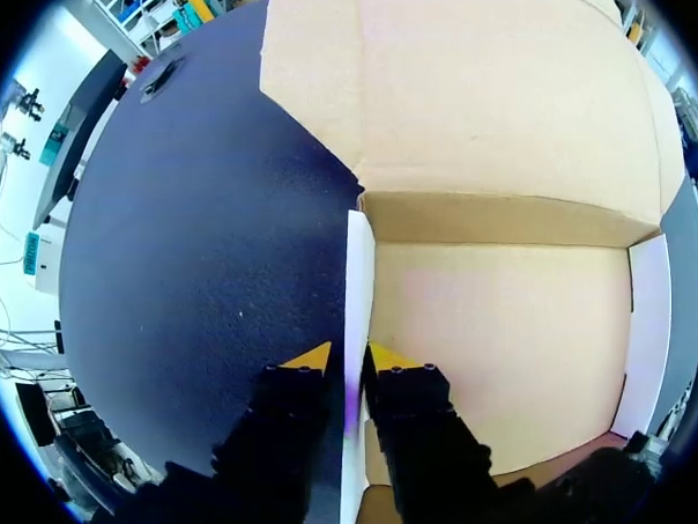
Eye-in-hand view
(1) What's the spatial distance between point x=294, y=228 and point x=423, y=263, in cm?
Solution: approximately 6.6 centimeters
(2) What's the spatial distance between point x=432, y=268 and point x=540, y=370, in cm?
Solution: approximately 8.5 centimeters
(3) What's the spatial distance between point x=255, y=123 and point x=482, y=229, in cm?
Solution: approximately 15.4 centimeters
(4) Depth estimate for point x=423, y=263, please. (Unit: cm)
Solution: approximately 10.9 centimeters
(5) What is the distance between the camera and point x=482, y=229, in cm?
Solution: approximately 9.7 centimeters
